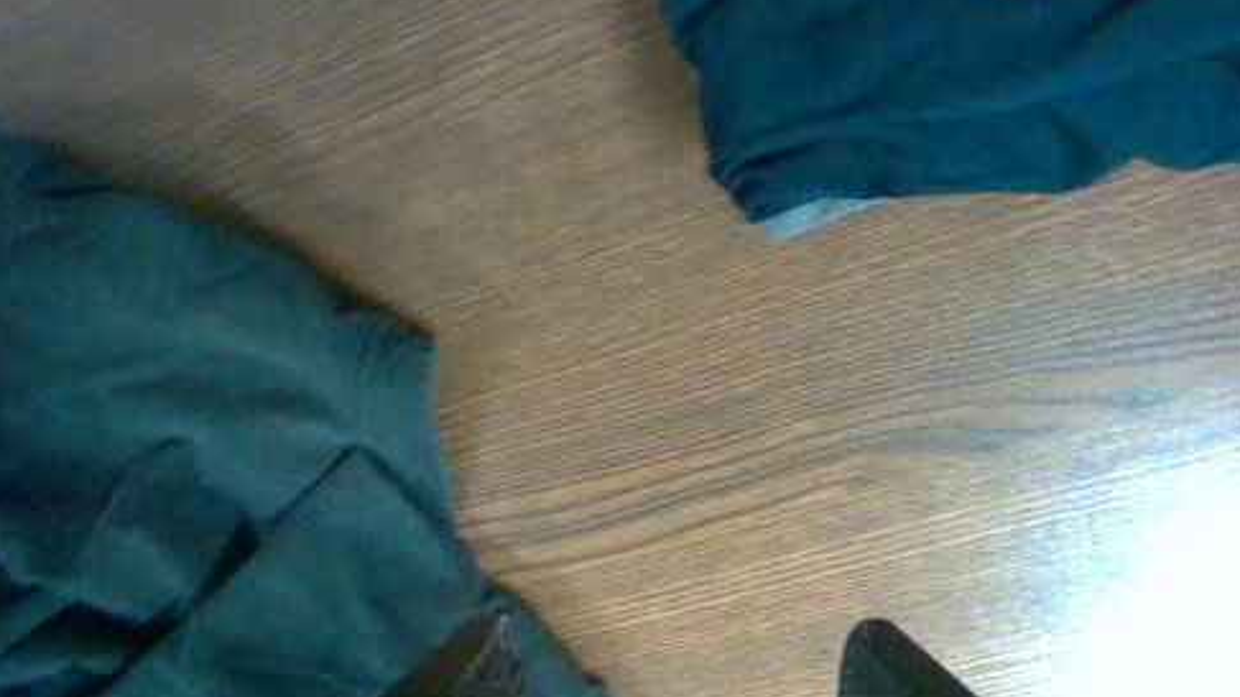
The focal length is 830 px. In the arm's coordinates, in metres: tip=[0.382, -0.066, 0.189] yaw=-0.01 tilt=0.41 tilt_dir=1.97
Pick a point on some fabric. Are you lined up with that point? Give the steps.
Fabric: at (169, 565)
Spot straight below the gripper: (777, 425)
Gap right in the image ≈ -0.237 m
Gap up in the image ≈ -0.060 m
Image right, in the arm's axes = (cos(yaw), sin(yaw)) = (cos(-0.01), sin(-0.01)) = (1.000, -0.010)
Image up, in the arm's axes = (-sin(yaw), cos(yaw)) = (0.010, 1.000)
Move = gap right · image right + gap up · image up = -0.237 · (1.000, -0.010) + (-0.060) · (0.010, 1.000) = (-0.238, -0.058) m
Target = tip + move = (0.382, -0.066) + (-0.238, -0.058) = (0.144, -0.124) m
Distance to move = √((-0.238)² + (-0.058)²) = 0.245 m
Lined up (within 0.02 m)? 0.245 ≥ 0.02, so no
